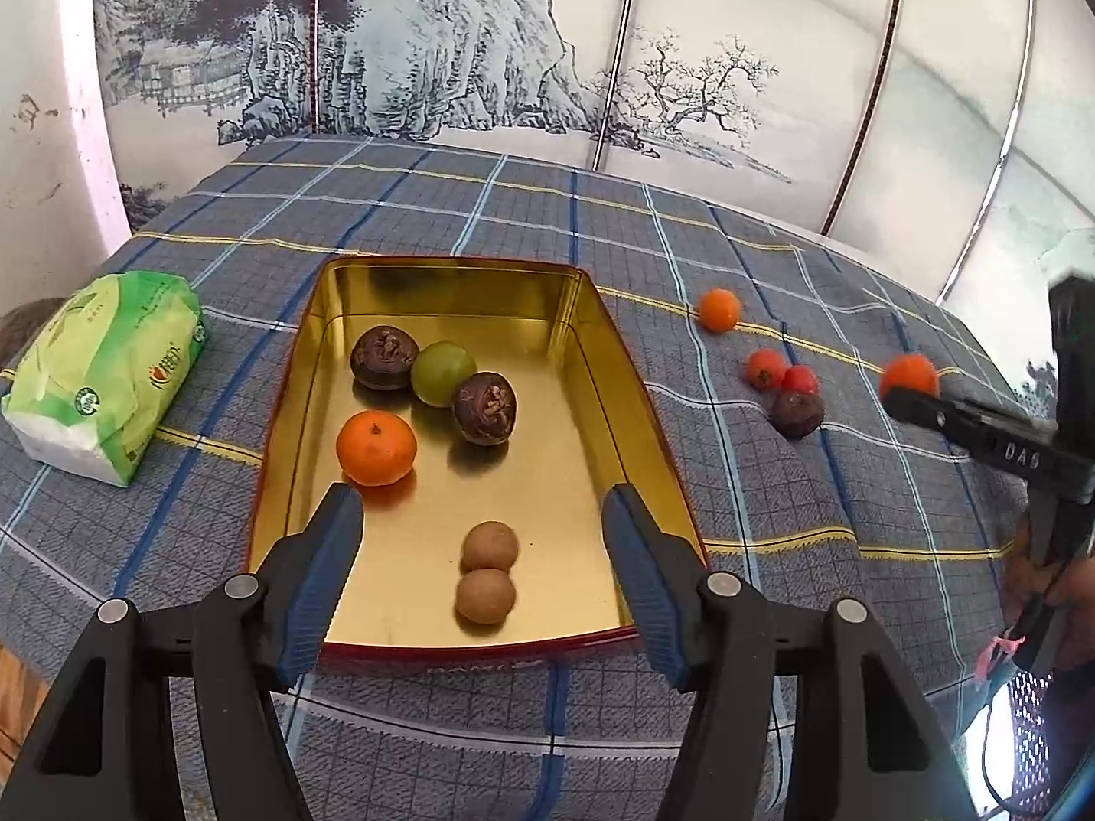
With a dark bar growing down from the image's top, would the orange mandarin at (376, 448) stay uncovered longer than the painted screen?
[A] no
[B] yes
B
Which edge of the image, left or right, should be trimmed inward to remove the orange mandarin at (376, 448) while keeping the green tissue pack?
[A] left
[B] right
B
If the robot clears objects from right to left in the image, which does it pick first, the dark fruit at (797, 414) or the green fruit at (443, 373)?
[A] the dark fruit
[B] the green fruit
A
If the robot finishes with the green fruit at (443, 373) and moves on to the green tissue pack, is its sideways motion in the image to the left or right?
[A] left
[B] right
A
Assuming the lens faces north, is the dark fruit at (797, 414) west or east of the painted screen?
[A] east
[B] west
A
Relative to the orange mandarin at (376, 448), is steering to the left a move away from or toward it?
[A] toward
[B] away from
A
